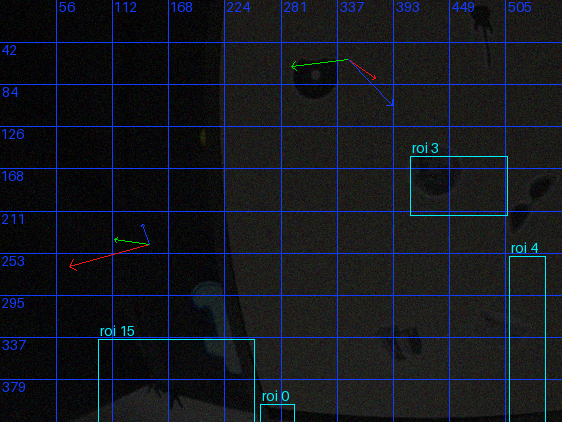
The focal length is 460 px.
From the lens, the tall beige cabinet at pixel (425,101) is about 13.4 in away.
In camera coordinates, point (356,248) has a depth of 15.2 in.
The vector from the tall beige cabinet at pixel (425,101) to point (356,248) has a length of 5.9 in.
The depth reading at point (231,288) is 17.5 in.
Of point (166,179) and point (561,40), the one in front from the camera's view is point (561,40).
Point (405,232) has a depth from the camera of 14.4 in.
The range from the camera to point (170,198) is 48.0 in.
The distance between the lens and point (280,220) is 16.1 in.
